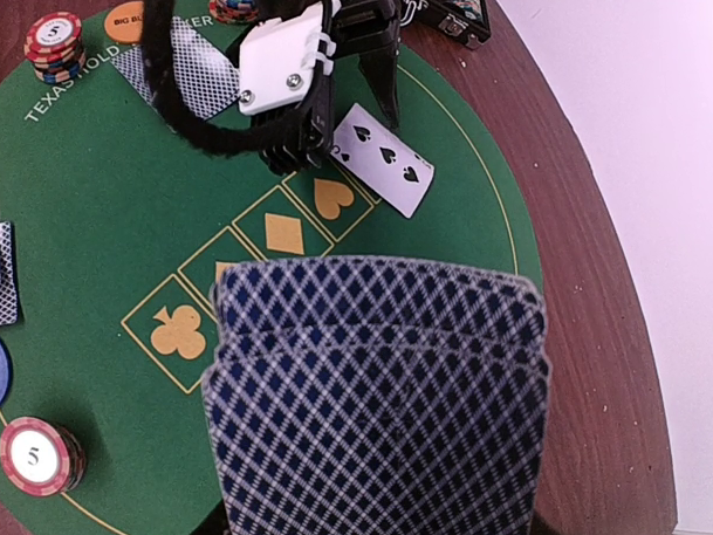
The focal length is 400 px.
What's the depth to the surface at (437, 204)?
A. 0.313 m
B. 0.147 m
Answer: A
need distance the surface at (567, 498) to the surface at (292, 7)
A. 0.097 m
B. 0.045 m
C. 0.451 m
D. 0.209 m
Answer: C
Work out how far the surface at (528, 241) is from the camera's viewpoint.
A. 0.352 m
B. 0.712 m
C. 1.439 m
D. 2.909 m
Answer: A
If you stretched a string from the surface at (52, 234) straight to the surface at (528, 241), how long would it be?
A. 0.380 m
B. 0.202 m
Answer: A
